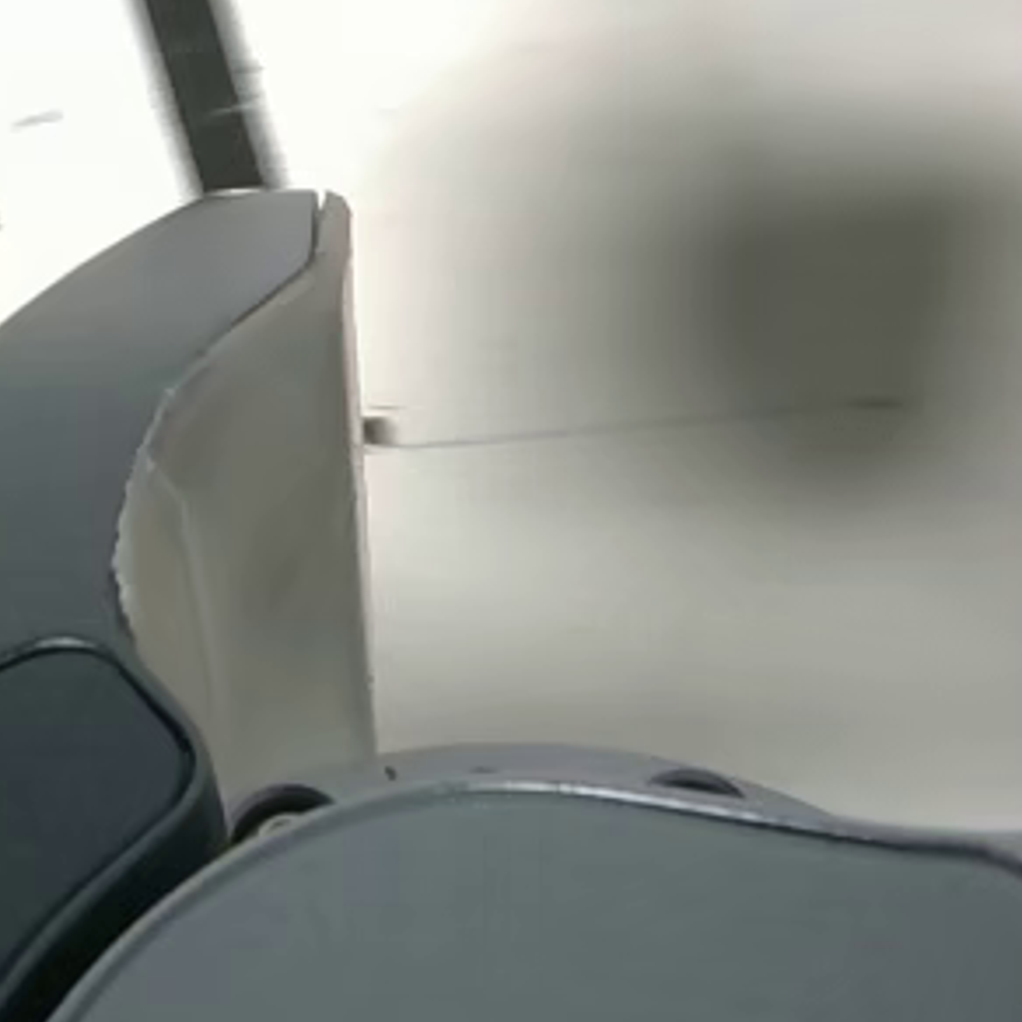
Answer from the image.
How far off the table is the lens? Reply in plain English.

The camera is at 26.9 centimeters.

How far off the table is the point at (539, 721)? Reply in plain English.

Its height is 0.0 centimeters.

